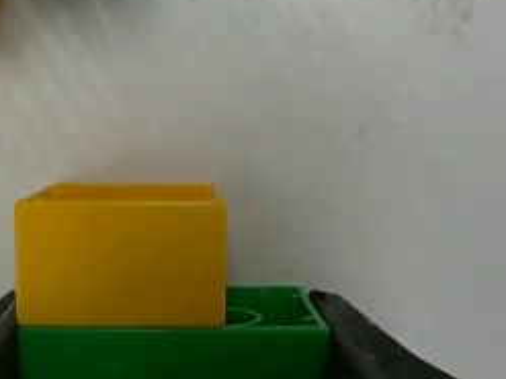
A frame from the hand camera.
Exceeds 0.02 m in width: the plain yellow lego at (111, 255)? yes
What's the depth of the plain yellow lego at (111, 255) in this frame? 0.122 m, roughly.
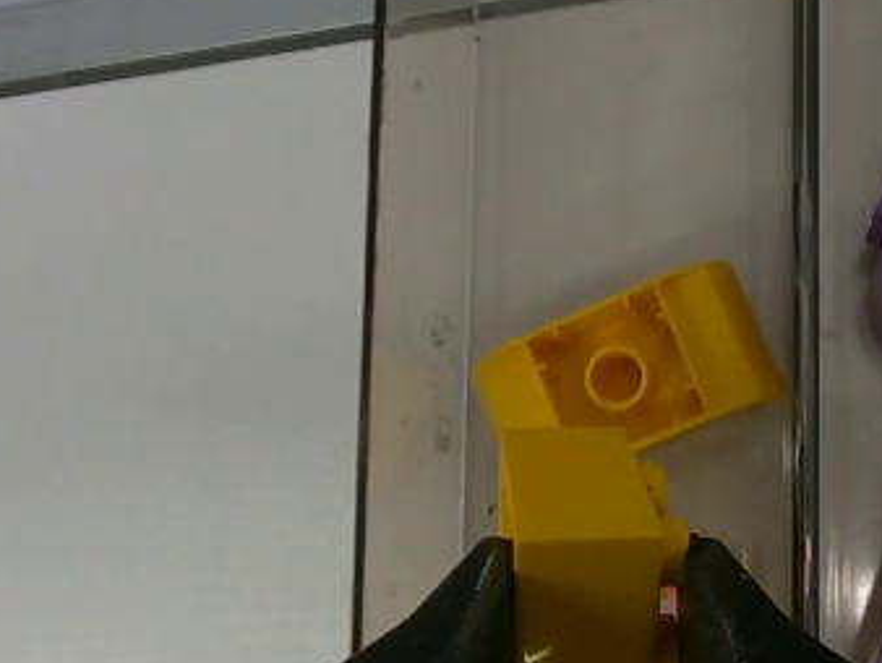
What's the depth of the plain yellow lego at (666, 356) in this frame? 0.217 m, roughly.
